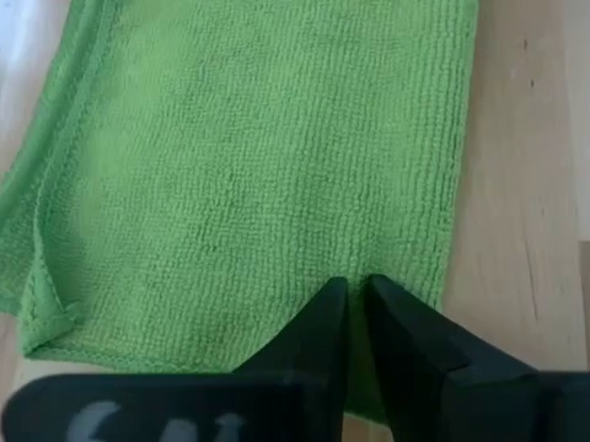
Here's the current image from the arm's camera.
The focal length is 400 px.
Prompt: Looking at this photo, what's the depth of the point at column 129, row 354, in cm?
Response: 12.1 centimeters

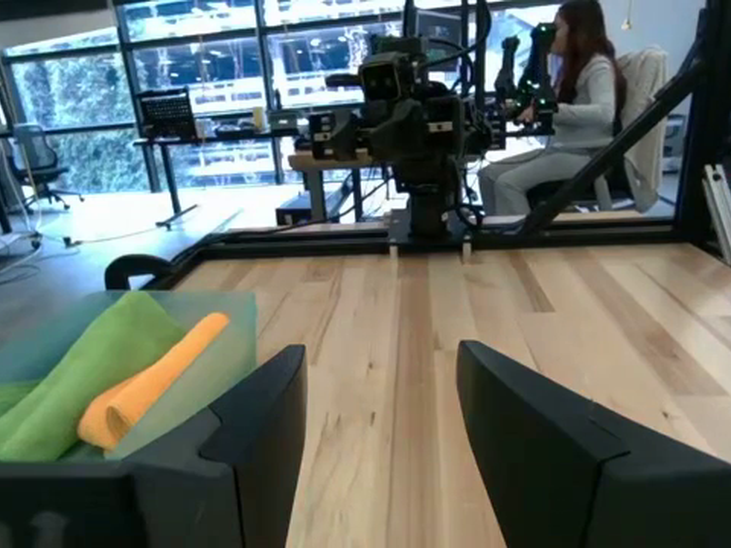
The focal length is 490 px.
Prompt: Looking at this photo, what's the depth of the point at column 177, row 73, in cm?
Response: 388.6 centimeters

